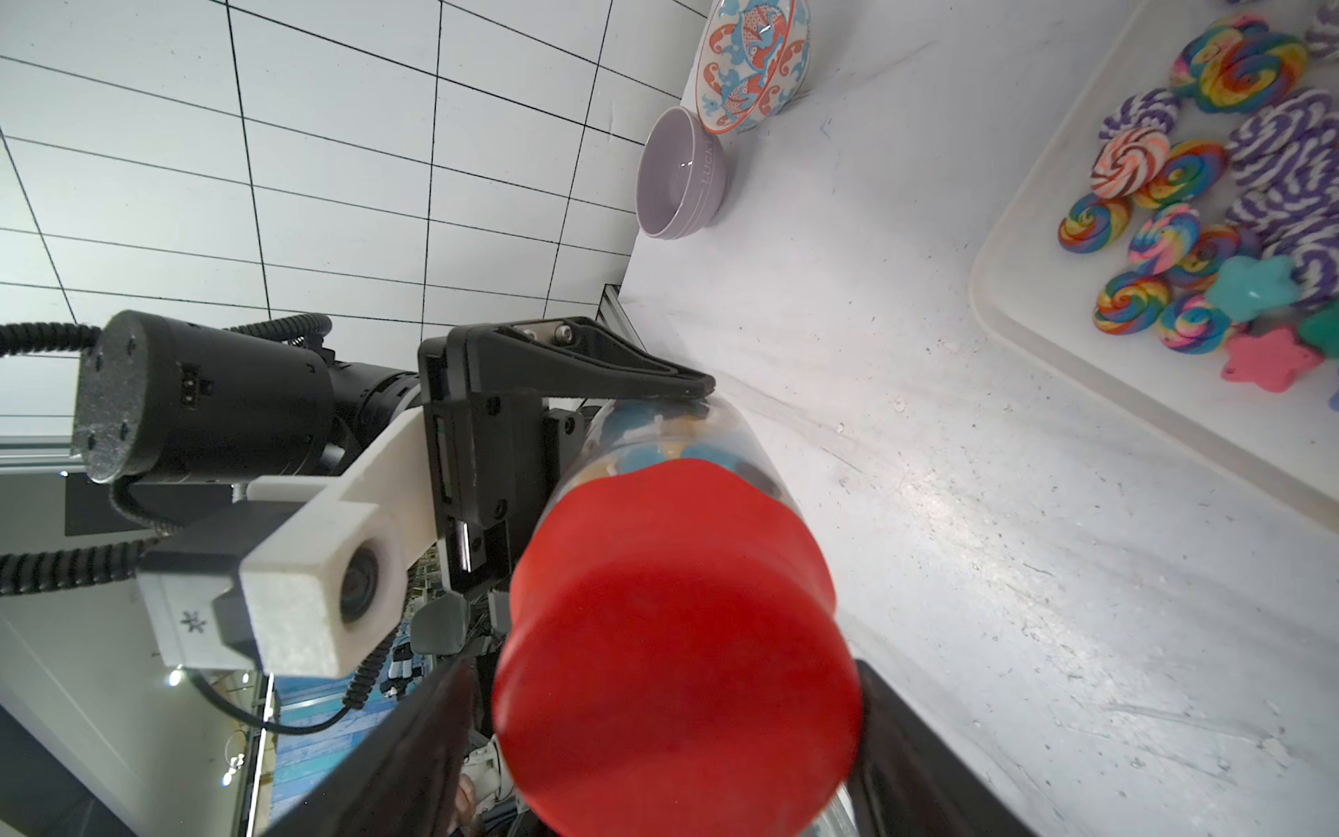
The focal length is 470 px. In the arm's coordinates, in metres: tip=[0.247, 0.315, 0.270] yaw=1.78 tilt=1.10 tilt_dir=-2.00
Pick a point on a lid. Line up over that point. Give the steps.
Lid: pixel (673, 653)
Spot straight below the gripper: (653, 685)
Offset right in the picture ≈ 0.020 m
Offset up in the picture ≈ 0.014 m
Picture right, in the arm's axes = (cos(yaw), sin(yaw)) = (cos(1.78), sin(1.78)) = (-0.208, 0.978)
Picture up, in the arm's axes = (-sin(yaw), cos(yaw)) = (-0.978, -0.208)
Move = offset right × picture right + offset up × picture up = 0.020 × (-0.208, 0.978) + 0.014 × (-0.978, -0.208) = (-0.018, 0.017) m
Target = tip + move = (0.247, 0.315) + (-0.018, 0.017) = (0.229, 0.332) m
Length of the move = √((-0.018)² + 0.017²) = 0.025 m
Lined up before moving (within 0.02 m)? 0.025 ≥ 0.02, so no
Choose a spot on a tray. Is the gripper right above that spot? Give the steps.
Tray: pixel (1015, 304)
Spot straight below the gripper: (653, 685)
Offset right in the picture ≈ -0.023 m (as if seen from straight overhead; perspective puts the point's pixel right of the landing spot)
Offset up in the picture ≈ 0.128 m
Picture right, in the arm's axes = (cos(yaw), sin(yaw)) = (cos(1.78), sin(1.78)) = (-0.208, 0.978)
Picture up, in the arm's axes = (-sin(yaw), cos(yaw)) = (-0.978, -0.208)
Move = offset right × picture right + offset up × picture up = -0.023 × (-0.208, 0.978) + 0.128 × (-0.978, -0.208) = (-0.120, -0.049) m
Target = tip + move = (0.247, 0.315) + (-0.120, -0.049) = (0.127, 0.266) m
Length of the move = √((-0.120)² + (-0.049)²) = 0.130 m
Lined up (within 0.02 m)? 0.130 ≥ 0.02, so no
